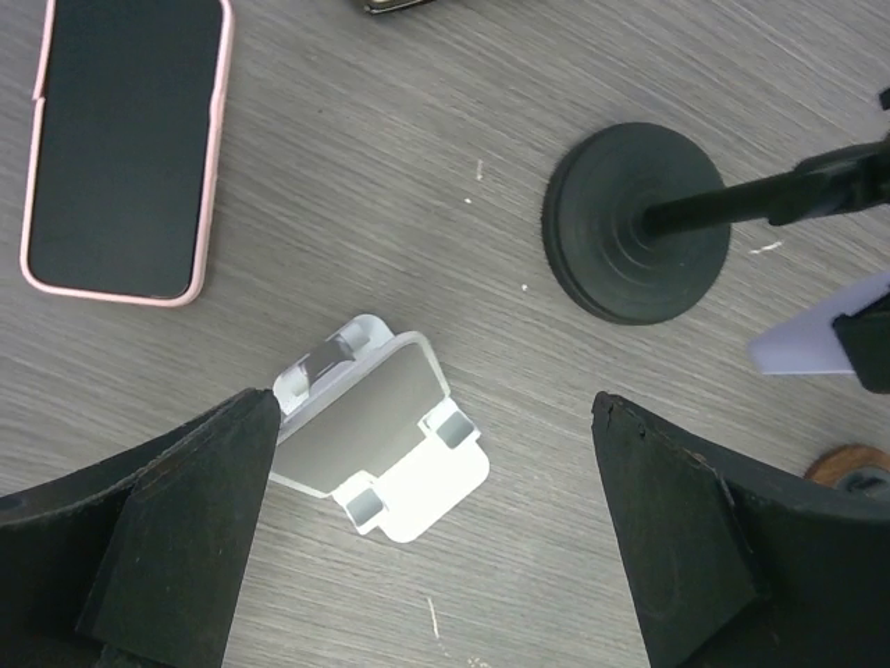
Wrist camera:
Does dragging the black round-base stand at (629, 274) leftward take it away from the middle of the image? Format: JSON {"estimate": "no"}
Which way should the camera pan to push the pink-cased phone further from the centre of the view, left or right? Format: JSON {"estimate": "right"}
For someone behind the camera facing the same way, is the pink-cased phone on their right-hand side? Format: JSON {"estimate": "no"}
